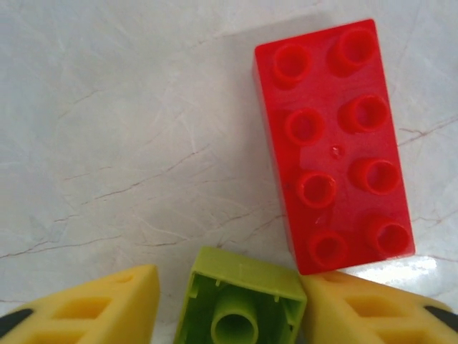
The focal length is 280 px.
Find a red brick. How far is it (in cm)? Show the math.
Location: (333, 142)
Endpoints: (311, 33), (357, 265)
Apparent size = √((357 - 311)² + (265 - 33)²) = 237 px
True size ≈ 6.2 cm
Distance from the camera = focal length · true size / apparent size = 280 · 6.2 / 237 = 7.3 cm
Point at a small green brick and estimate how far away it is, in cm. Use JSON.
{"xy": [240, 304], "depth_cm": 7.8}
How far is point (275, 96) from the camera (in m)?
0.073
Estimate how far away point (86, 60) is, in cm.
9.5
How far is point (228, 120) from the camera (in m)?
0.093
